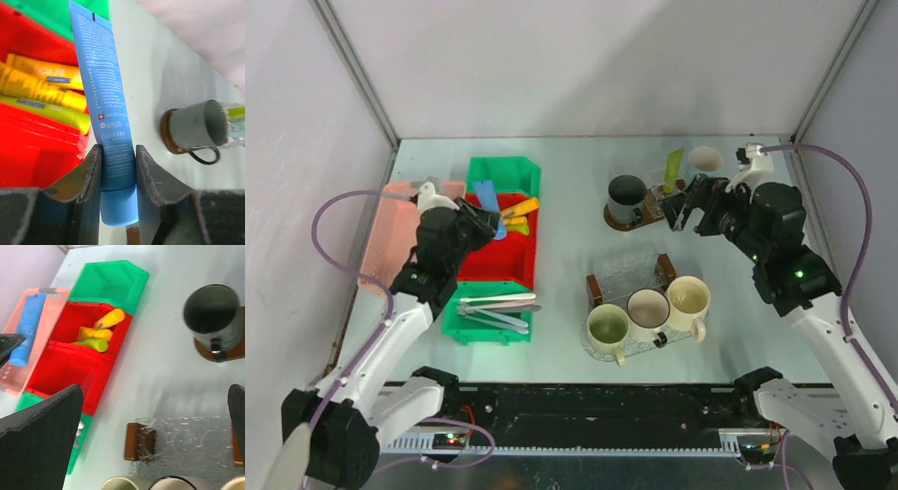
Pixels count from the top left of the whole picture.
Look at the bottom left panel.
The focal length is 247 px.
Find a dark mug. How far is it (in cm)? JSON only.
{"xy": [213, 312], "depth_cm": 44.7}
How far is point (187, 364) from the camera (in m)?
0.492
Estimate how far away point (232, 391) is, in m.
0.142
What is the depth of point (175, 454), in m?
0.434
